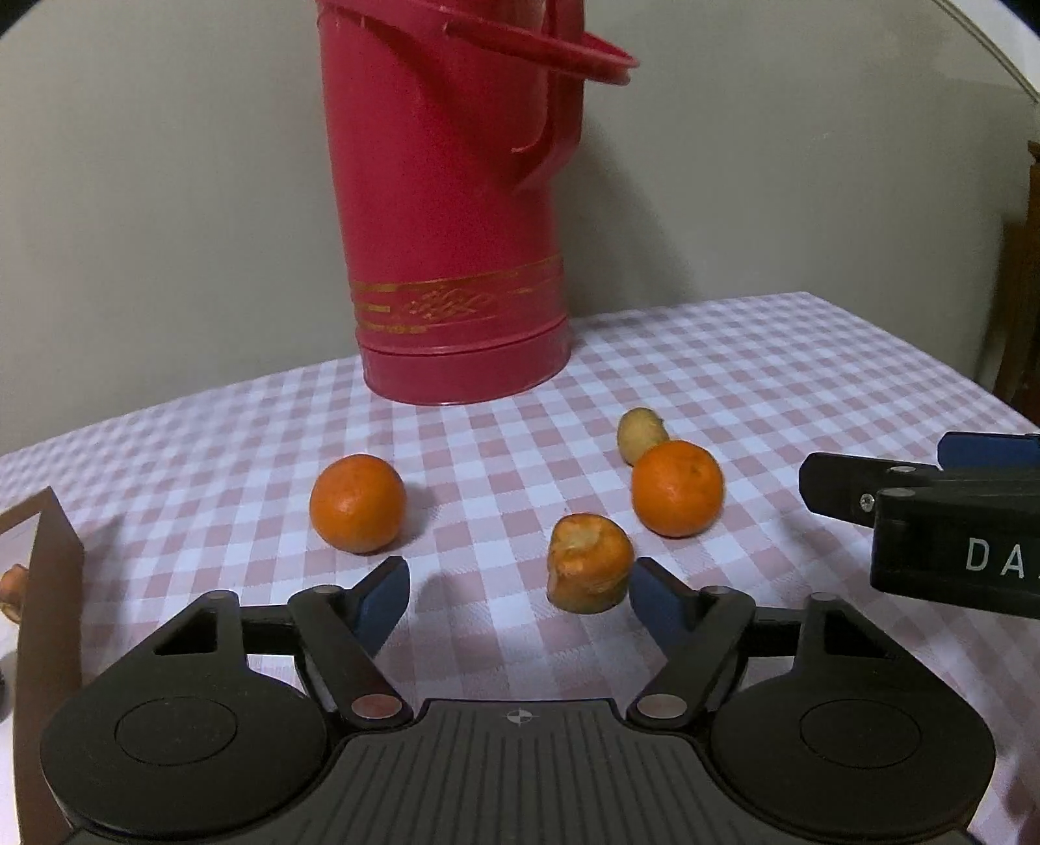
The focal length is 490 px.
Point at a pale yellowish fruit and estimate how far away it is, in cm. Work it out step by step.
Position in the image: (641, 434)
Edges: (617, 448), (660, 417)
Apparent size = √((660 - 617)² + (448 - 417)²) = 53 px
Actual size ≈ 2.5 cm
Distance from the camera = focal length × actual size / apparent size = 490 × 2.5 / 53 = 23.1 cm
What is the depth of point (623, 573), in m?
0.156
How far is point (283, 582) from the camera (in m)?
0.180
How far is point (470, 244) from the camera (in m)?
0.250
